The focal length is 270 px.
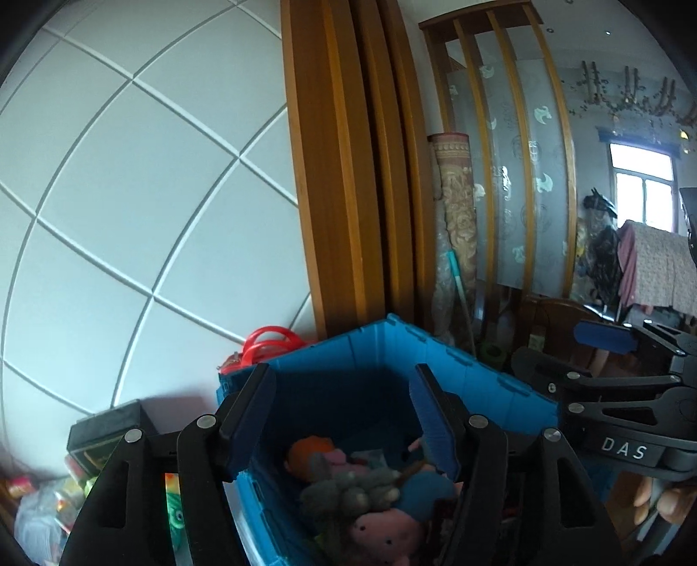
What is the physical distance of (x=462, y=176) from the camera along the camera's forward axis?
3.159 feet

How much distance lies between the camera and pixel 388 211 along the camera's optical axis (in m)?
0.795

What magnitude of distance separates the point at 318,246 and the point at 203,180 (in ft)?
1.184

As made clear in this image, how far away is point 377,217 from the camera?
29.53 inches

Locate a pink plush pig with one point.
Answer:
[384, 534]

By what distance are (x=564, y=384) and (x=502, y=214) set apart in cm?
135.3

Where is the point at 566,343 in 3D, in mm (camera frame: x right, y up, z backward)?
(833, -172, -740)

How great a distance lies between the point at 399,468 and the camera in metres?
0.521

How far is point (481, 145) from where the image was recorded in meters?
1.068

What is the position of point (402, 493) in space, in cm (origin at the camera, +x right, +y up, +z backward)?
(9.4, -31.2, -33.8)

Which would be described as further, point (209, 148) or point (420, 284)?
point (420, 284)

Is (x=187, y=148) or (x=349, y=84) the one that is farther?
(x=349, y=84)

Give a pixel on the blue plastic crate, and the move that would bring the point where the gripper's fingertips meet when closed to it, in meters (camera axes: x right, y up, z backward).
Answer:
(478, 383), offset (0.231, -0.113, -0.272)

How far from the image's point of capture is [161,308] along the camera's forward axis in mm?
578

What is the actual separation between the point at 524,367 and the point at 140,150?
791 mm

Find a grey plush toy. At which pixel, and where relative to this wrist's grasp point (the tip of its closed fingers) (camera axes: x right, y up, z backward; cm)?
[353,492], offset (1.5, -27.0, -20.8)

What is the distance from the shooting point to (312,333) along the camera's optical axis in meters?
0.882

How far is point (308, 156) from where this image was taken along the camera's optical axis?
2.041 ft

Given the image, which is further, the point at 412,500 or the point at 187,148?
the point at 187,148

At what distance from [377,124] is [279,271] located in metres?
0.543
